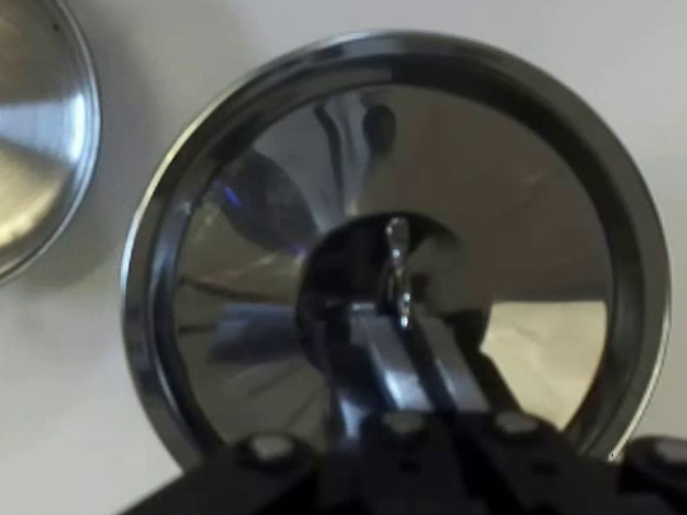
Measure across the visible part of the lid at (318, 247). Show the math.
Actual span ≈ 10.2 cm
Edges: (126, 251), (661, 240)
Span in pixels = √((661 - 126)² + (251 - 240)²) = 535 px
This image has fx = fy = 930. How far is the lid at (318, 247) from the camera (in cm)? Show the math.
Depth = focal length · actual span / span in pixels = 930 · 10.2 / 535 = 17.7 cm
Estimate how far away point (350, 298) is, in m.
0.18
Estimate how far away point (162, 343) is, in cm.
18.5
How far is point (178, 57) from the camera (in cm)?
27.2
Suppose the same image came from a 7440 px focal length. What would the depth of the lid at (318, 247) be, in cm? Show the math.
Depth = focal length · actual span / span in pixels = 7440 · 10.2 / 535 = 141.8 cm
